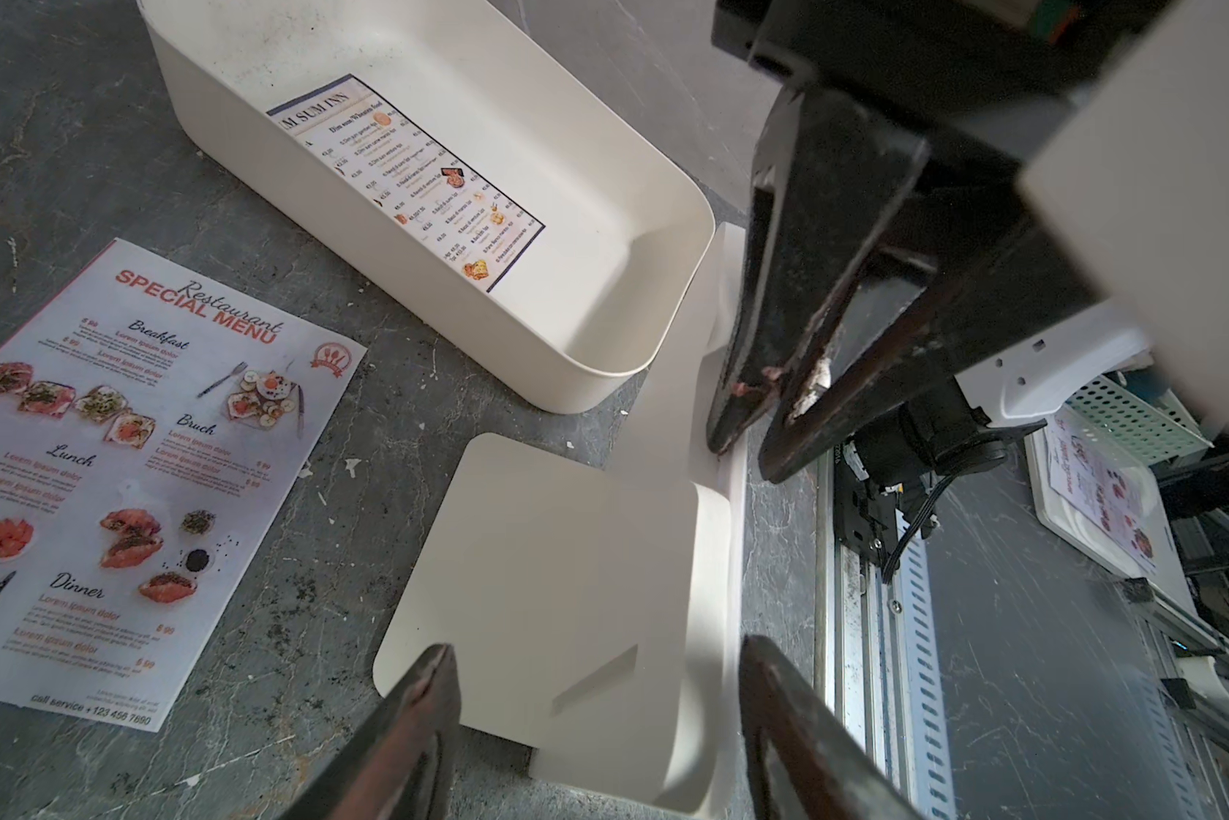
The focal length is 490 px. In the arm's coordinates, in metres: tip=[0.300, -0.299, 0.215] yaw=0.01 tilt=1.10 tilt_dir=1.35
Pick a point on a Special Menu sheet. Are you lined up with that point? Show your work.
Special Menu sheet: at (98, 471)
Where the gripper would land if lowered vertically: (433, 717)
Error right in the image ≈ -0.170 m
Error up in the image ≈ 0.090 m
Image right, in the arm's axes = (cos(yaw), sin(yaw)) = (cos(0.01), sin(0.01)) = (1.000, 0.010)
Image up, in the arm's axes = (-sin(yaw), cos(yaw)) = (-0.010, 1.000)
Move = error right · image right + error up · image up = -0.170 · (1.000, 0.010) + 0.090 · (-0.010, 1.000) = (-0.171, 0.088) m
New position = tip + move = (0.300, -0.299) + (-0.171, 0.088) = (0.129, -0.211) m
Length of the move = √((-0.171)² + 0.088²) = 0.192 m
Lined up (within 0.02 m)? 0.192 ≥ 0.02, so no
